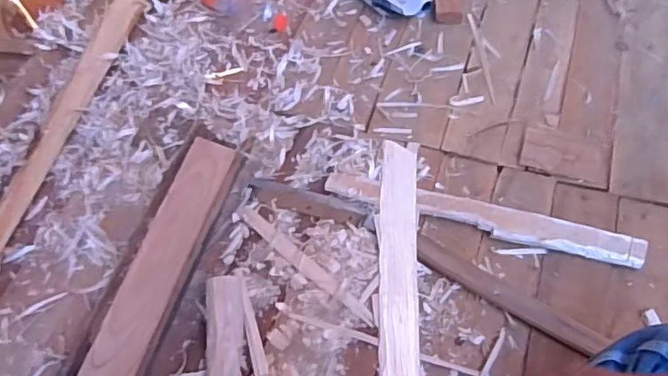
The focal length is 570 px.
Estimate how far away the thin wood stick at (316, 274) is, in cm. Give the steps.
Edge pixels: (241, 210), (374, 326)
Real size ≈ 23.9 cm
Apparent size = √((374 - 241)² + (326 - 210)²) = 176 px
Distance = focal length · real size / apparent size = 570 · 23.9 / 176 = 77.4 cm
